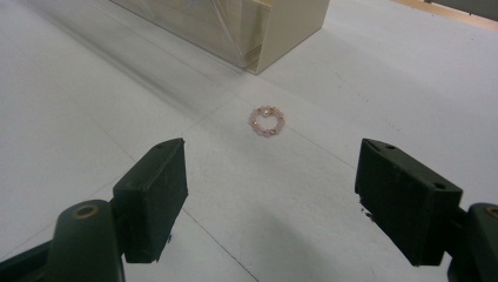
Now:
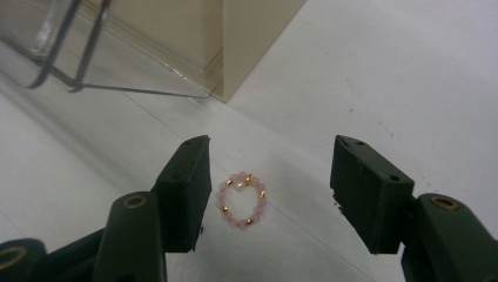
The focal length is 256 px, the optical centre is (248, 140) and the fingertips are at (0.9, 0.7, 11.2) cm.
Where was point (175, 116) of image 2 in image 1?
[221, 78]
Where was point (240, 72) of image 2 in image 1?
[269, 56]
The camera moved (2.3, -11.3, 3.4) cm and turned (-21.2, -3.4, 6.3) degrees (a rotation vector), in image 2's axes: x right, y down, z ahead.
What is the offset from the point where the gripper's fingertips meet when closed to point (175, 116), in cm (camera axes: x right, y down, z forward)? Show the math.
Match in image 1: (221, 78)
Lens distortion: small
With the camera's turn undone = (221, 78) rotated by (21.2, 3.4, -6.3) degrees = (219, -34)
Shift in y = -34 - 116 = -150 px
Pixels from centre = -34 - 140 = -174 px
Depth = (focal length × move down - pixels from centre × move ahead) / shift = (256 × (-11.3) - (-174) × 3.4) / (-150) = (-2892.8 - (-591.6)) / (-150) = -2301.2 / (-150) = 15.3 cm
Right of the camera = (x - centre x) × depth / focal length = (175 - 248) × 15.3 / 256 = -4.4 cm
Down from the camera = (y - centre y) × depth / focal length = (116 - 140) × 15.3 / 256 = -1.4 cm
From the fingertips = (right, down, depth) - fingertips = (-4.4, -1.4, 15.3) - (0.9, 0.7, 11.2) = (-5.3, -2.1, 4.1) cm
Between the fingers? no
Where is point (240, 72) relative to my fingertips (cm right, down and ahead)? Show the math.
Match in image 1: (269, 56)
Lens distortion: small
With the camera's turn undone = (269, 56) rotated by (21.2, 3.4, -6.3) degrees = (274, -74)
Shift in y = -74 - 72 = -146 px
Pixels from centre = -74 - 140 = -214 px
Depth = (focal length × move down - pixels from centre × move ahead) / shift = (256 × (-11.3) - (-214) × 3.4) / (-146) = (-2892.8 - (-727.6)) / (-146) = -2165.2 / (-146) = 14.8 cm
Right of the camera = (x - centre x) × depth / focal length = (240 - 248) × 14.8 / 256 = -0.5 cm
Down from the camera = (y - centre y) × depth / focal length = (72 - 140) × 14.8 / 256 = -3.9 cm
From the fingertips = (right, down, depth) - fingertips = (-0.5, -3.9, 14.8) - (0.9, 0.7, 11.2) = (-1.4, -4.6, 3.6) cm
Between the fingers? no
